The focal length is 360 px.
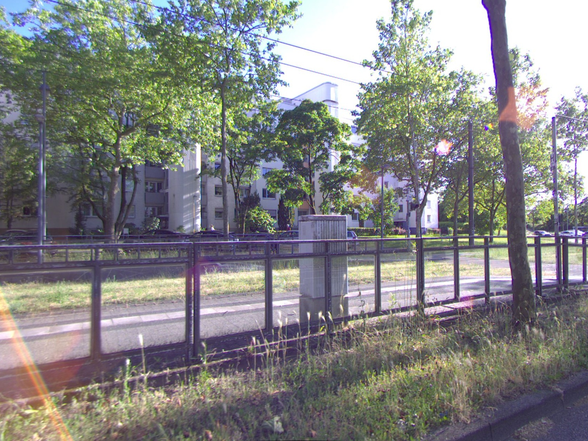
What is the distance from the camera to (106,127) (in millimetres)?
23452

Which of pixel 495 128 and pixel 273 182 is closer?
pixel 495 128

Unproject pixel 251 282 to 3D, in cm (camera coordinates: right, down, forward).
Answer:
(-107, 151, 927)

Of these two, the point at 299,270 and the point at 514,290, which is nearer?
the point at 299,270

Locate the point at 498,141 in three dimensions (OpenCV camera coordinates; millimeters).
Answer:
(2567, -956, 4513)

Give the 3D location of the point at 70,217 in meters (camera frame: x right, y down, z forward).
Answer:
(-22.18, -0.31, 36.41)

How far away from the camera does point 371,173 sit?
1377 inches

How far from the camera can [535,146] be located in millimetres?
35324

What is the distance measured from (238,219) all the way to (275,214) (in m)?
8.50

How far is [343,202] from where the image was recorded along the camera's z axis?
3867 cm

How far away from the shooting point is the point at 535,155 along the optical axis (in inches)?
1275

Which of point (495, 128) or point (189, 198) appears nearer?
point (495, 128)

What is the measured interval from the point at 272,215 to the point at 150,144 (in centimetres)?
2590

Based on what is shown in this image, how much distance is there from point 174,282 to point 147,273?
2.48 m

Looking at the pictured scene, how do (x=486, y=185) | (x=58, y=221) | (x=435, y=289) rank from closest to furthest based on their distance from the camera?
(x=435, y=289) < (x=58, y=221) < (x=486, y=185)

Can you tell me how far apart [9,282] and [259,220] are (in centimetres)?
3412

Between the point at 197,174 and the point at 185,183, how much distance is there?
225cm

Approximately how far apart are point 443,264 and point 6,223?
117ft

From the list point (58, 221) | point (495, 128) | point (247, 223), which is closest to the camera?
point (495, 128)

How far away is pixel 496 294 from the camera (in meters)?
5.74

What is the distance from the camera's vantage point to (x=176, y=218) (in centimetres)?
3860

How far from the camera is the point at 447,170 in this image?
3732 centimetres

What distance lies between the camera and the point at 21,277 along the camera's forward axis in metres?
9.42
